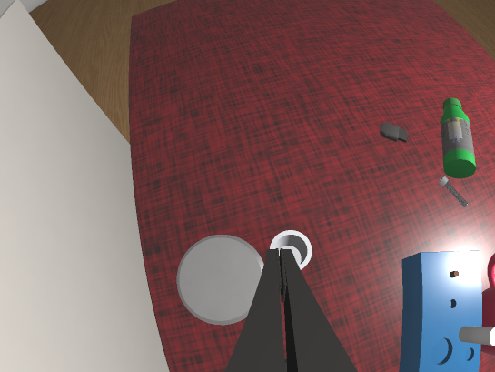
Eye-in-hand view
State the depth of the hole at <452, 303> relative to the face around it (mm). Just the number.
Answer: 9
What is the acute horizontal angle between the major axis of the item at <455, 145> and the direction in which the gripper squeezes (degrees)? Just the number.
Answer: 74
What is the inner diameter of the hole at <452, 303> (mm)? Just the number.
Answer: 9
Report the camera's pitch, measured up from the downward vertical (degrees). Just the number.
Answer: 25
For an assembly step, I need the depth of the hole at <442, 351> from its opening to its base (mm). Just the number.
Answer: 7
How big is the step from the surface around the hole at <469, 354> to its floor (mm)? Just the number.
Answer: 5
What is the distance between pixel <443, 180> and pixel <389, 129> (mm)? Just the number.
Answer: 95
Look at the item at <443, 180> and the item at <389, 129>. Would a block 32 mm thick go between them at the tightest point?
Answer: yep
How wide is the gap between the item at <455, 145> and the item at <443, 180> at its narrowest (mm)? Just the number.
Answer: 8
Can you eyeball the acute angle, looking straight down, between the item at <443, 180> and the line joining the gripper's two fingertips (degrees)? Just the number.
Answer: 47
